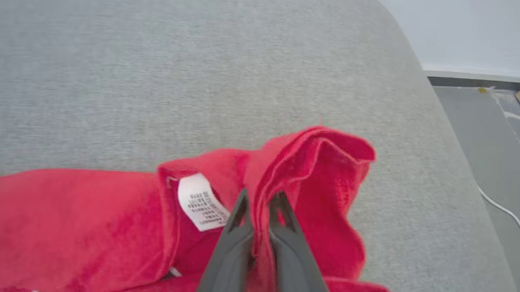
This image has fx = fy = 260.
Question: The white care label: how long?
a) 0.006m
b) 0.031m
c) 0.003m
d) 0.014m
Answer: b

